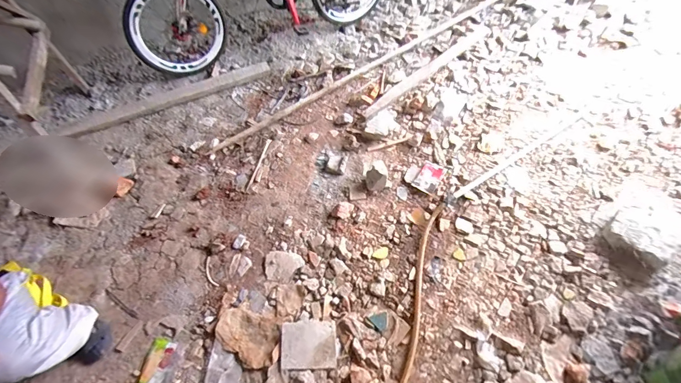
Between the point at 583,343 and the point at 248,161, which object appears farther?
the point at 248,161

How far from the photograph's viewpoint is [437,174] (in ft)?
5.234

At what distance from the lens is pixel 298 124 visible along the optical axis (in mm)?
1857

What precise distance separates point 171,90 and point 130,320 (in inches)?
52.10

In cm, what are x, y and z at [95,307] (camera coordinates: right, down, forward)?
(-95.5, 45.3, 139.4)

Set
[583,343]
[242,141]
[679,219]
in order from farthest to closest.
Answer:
[242,141], [679,219], [583,343]

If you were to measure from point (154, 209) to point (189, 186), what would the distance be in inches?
7.19

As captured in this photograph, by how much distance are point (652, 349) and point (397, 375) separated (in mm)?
796

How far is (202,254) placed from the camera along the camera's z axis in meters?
1.489

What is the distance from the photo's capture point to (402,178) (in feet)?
5.348

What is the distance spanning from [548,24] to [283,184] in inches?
71.57

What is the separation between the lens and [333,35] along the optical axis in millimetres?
2225

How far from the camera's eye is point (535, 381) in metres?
1.111

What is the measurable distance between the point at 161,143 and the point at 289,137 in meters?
0.668

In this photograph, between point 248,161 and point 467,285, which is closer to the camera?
point 467,285

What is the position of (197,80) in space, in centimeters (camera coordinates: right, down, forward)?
(-84.2, -65.6, 210.9)

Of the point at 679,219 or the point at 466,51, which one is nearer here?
the point at 679,219

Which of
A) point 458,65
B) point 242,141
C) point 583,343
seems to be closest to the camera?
point 583,343

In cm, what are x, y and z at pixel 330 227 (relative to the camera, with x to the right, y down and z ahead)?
(-4.2, 15.1, 151.9)

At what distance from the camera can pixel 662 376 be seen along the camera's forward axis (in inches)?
41.10

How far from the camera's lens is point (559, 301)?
1238 millimetres

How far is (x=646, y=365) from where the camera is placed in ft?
3.569

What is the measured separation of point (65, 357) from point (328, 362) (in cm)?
88.3
